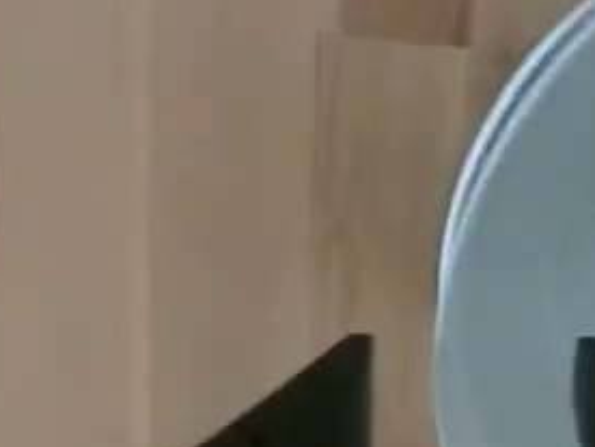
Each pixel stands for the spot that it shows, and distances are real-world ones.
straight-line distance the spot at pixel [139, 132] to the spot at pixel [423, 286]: 3.7 in
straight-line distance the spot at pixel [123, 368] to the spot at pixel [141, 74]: 3.4 in
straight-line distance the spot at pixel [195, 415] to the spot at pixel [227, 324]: 1.2 in
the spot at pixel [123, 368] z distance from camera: 8.7 in
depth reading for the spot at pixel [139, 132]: 8.1 in
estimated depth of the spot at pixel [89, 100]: 8.1 in
